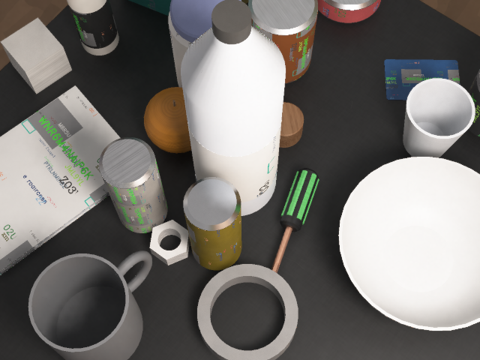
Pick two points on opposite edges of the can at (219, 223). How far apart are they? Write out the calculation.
Physical size ≈ 5.2 cm
Opposite edges: (187, 223), (241, 223)
Apparent size = 241 − 187 = 54 px
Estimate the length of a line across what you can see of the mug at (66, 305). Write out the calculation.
Physical size ≈ 10.2 cm
Opposite edges: (28, 305), (137, 305)
Apparent size = 137 − 28 = 109 px
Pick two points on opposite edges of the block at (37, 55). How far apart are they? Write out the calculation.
Physical size ≈ 6.9 cm
Opposite edges: (20, 29), (54, 81)
Apparent size = √((54 − 20)² + (81 − 29)²) = 62 px
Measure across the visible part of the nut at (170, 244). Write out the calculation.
Physical size ≈ 4.3 cm
Opposite edges: (162, 223), (177, 261)
Apparent size = √((177 − 162)² + (261 − 223)²) = 41 px
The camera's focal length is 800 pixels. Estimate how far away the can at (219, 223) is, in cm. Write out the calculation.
Depth = focal length × physical size ÷ apparent size = 800 × 5.2 ÷ 54 = 77.0 cm
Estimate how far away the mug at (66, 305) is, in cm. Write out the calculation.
Depth = focal length × physical size ÷ apparent size = 800 × 10.2 ÷ 109 = 74.9 cm
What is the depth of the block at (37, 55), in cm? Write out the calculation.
Depth = focal length × physical size ÷ apparent size = 800 × 6.9 ÷ 62 = 89.0 cm
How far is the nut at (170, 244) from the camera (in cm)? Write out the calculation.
Depth = focal length × physical size ÷ apparent size = 800 × 4.3 ÷ 41 = 83.9 cm
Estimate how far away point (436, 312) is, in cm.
80.3
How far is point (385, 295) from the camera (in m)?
0.814
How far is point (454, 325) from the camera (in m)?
0.764
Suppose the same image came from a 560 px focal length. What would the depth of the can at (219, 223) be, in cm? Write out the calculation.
Depth = focal length × physical size ÷ apparent size = 560 × 5.2 ÷ 54 = 53.9 cm
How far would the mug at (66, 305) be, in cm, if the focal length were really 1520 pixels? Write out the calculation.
Depth = focal length × physical size ÷ apparent size = 1520 × 10.2 ÷ 109 = 142.2 cm
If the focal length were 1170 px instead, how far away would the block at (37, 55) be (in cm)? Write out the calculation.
Depth = focal length × physical size ÷ apparent size = 1170 × 6.9 ÷ 62 = 130.2 cm
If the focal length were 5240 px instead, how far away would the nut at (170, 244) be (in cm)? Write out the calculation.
Depth = focal length × physical size ÷ apparent size = 5240 × 4.3 ÷ 41 = 549.6 cm
